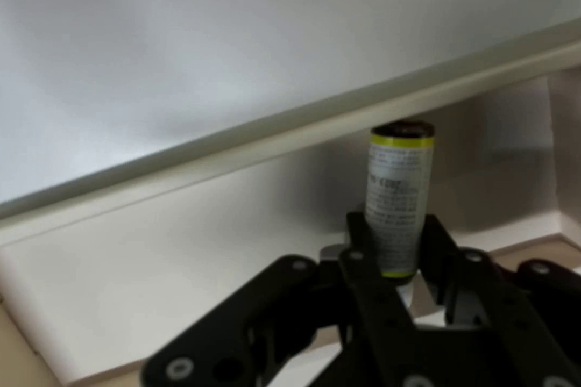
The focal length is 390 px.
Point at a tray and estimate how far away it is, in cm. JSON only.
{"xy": [277, 141], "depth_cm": 14.5}
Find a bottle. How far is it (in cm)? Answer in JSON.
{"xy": [398, 182], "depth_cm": 14.6}
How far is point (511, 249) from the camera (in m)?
0.190
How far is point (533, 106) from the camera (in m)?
0.170
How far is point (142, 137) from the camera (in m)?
0.157
